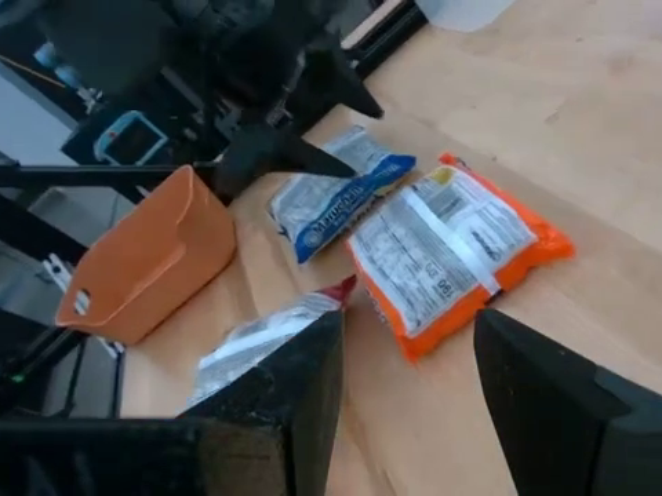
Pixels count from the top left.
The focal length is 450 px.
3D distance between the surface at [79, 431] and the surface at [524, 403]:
7 centimeters
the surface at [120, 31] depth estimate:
26 centimeters
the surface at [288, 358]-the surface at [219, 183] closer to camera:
the surface at [288, 358]
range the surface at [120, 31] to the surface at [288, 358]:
25 centimeters
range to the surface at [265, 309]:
41 centimeters
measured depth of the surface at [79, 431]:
4 centimeters
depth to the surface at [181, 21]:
31 centimeters
